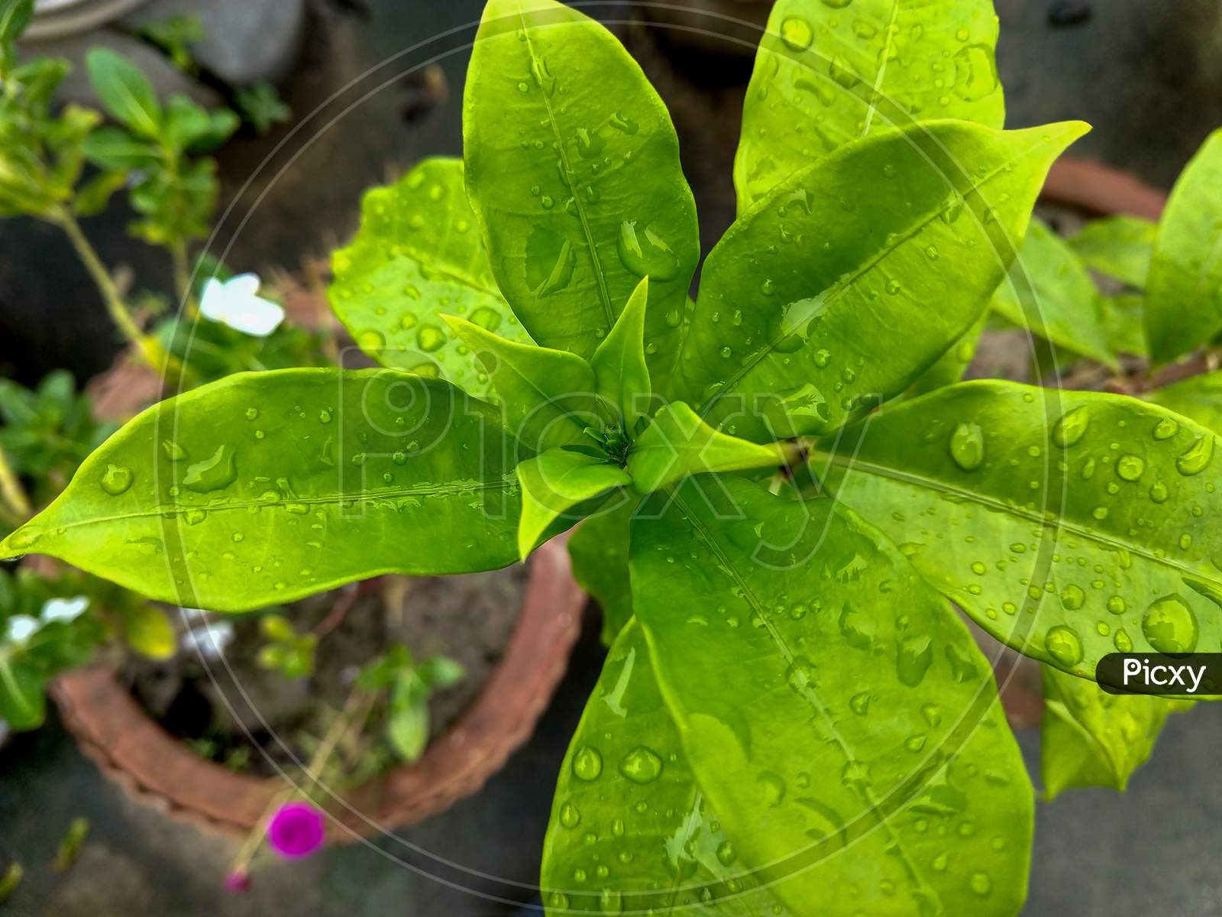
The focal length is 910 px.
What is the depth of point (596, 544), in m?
0.325
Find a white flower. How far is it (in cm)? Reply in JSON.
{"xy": [240, 306], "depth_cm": 36.6}
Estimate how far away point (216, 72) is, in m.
0.658
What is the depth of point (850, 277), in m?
0.235
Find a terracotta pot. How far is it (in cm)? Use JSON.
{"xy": [389, 792], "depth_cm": 46.2}
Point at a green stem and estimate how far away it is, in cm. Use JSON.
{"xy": [115, 299], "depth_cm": 45.0}
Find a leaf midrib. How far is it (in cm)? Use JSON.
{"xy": [806, 695], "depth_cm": 21.9}
